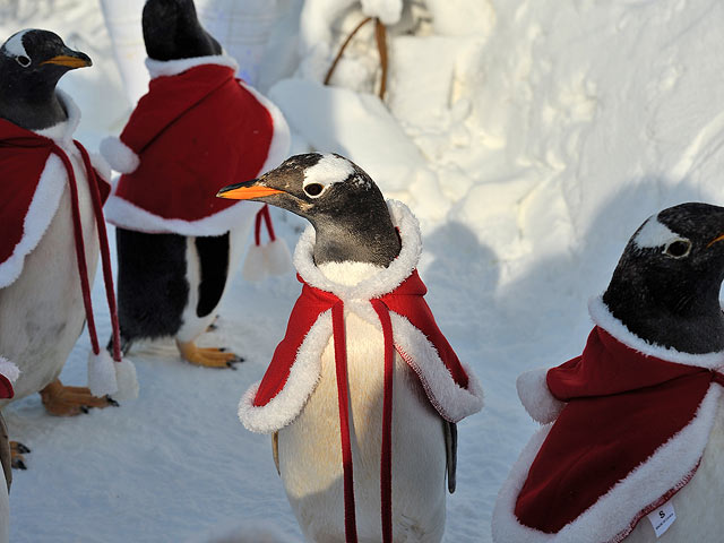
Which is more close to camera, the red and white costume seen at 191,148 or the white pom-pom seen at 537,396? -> white pom-pom
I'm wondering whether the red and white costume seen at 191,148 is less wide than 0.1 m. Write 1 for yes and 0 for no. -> 0
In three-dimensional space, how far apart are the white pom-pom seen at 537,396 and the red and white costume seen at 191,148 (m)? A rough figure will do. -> 0.7
